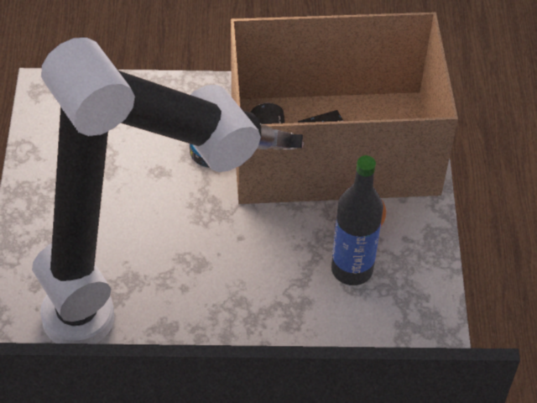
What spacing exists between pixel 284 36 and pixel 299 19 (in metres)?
0.051

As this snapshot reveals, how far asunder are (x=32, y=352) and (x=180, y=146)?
27.90 inches

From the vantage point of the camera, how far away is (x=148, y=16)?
3642mm

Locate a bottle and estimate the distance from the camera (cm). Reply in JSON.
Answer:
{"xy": [357, 227], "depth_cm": 211.0}

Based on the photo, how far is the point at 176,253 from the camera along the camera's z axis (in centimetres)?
228.2

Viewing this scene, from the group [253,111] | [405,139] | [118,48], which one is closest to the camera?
[405,139]

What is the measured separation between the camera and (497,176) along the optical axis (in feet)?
10.889

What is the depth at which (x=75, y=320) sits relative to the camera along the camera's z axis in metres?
2.095

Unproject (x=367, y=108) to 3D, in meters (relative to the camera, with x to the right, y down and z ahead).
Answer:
(0.195, -0.182, 2.496)

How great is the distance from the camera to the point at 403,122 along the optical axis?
2.197 m

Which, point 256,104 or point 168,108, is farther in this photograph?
point 256,104

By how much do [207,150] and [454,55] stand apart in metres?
1.777

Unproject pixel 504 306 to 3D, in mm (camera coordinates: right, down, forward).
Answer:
(573, 255, 3078)

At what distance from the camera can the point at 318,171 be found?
90.16 inches

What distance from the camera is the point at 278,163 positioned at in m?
2.263

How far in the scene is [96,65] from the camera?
1.742 m

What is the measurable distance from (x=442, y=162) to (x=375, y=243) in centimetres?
22.9

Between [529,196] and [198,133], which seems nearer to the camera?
[198,133]
